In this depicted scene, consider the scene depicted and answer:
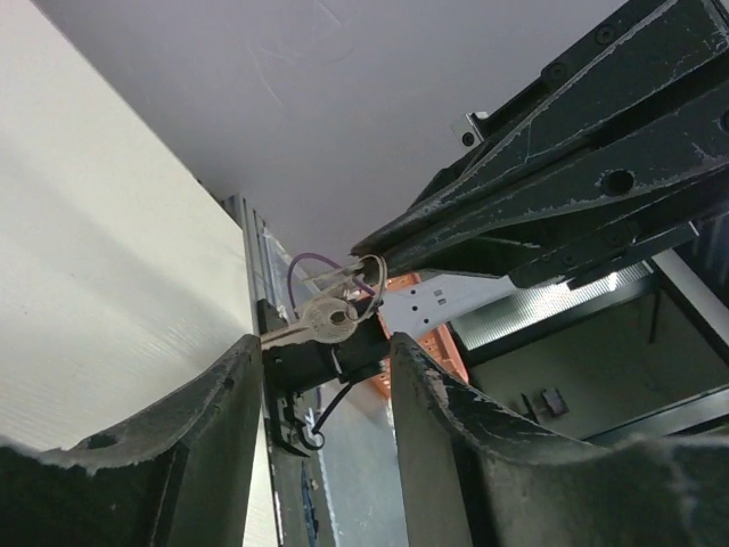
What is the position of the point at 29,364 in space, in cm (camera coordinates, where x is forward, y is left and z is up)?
(26.8, 19.3, -5.2)

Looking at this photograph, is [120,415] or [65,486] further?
[120,415]

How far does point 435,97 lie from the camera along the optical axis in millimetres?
736

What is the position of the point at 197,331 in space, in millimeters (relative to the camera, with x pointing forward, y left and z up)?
(462, 161, -55)

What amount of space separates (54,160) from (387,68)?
0.458m

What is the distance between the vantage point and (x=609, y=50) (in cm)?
15.3

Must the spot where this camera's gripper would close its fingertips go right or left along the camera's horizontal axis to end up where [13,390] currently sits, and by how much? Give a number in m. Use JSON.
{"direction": "left", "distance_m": 0.177}

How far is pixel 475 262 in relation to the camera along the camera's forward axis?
0.191 m

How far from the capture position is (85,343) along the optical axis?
0.317 m

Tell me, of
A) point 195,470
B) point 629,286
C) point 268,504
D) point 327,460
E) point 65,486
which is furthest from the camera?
point 629,286

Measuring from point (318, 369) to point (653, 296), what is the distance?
14.127ft

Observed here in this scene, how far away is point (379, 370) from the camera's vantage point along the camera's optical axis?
1.808 feet

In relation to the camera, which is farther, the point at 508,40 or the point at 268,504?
the point at 508,40

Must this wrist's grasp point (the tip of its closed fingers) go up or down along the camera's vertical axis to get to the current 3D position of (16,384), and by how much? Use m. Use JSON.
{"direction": "down", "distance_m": 0.042}

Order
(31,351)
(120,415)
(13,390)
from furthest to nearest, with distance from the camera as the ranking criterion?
(120,415) > (31,351) > (13,390)

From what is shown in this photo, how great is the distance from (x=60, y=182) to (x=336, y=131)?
1.433 feet

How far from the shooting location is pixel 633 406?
4031 millimetres

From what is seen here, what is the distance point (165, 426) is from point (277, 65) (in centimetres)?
63.7

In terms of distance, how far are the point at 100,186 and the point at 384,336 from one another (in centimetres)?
31.6

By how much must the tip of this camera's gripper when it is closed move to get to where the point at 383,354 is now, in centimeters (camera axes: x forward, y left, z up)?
(38.8, -3.1, -6.9)

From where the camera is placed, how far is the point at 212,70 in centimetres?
61.5

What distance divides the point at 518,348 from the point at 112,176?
3.979m

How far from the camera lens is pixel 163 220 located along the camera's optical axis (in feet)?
1.615

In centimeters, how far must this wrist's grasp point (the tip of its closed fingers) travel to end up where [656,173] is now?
10.9

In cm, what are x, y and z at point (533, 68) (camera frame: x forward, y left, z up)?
(74.6, -24.9, 30.3)

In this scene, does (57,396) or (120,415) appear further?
(120,415)

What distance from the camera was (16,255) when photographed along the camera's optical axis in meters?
0.293
